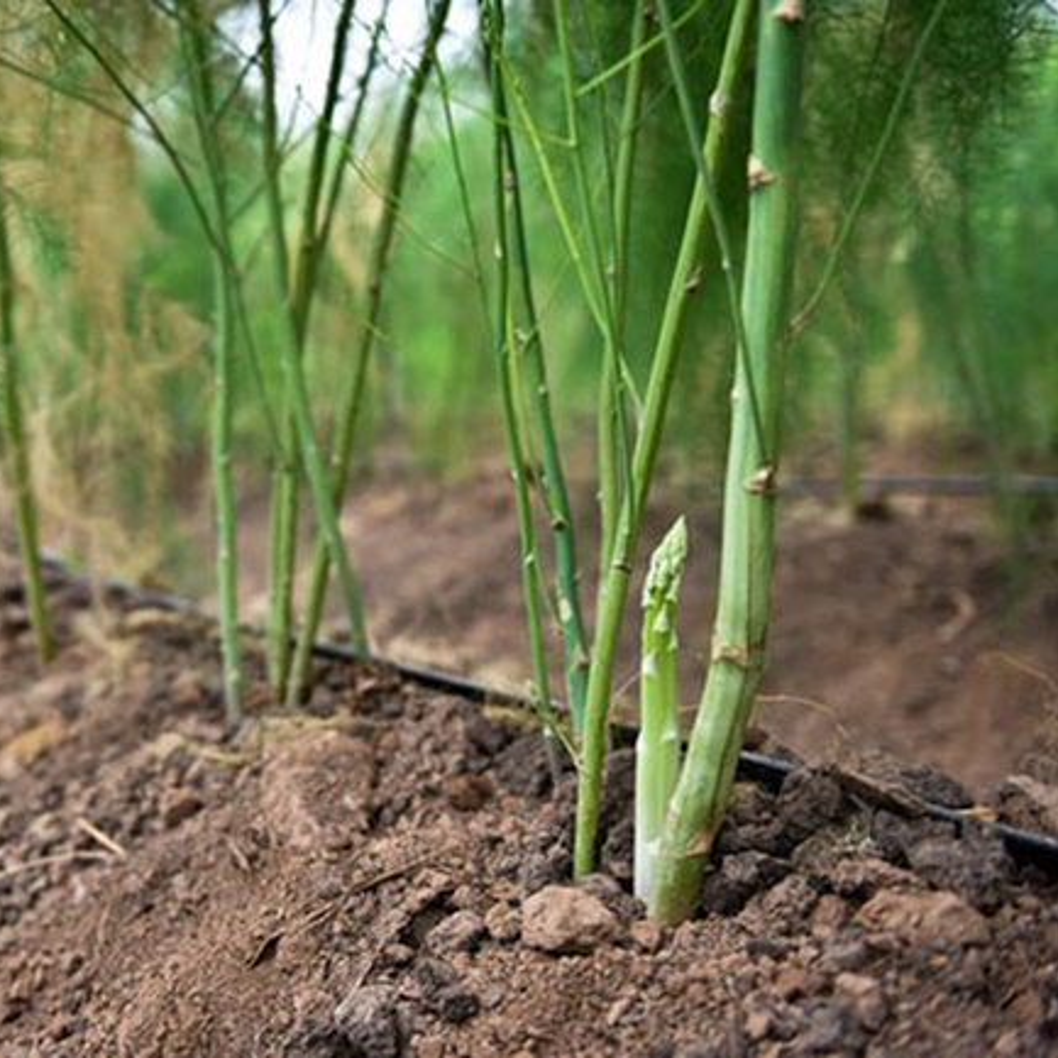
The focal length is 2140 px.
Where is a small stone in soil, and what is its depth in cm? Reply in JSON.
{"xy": [924, 917], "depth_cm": 82.6}
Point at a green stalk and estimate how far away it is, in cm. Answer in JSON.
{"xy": [658, 709], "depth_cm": 87.5}
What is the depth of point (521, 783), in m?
1.04
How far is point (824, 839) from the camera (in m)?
0.90
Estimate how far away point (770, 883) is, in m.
0.89
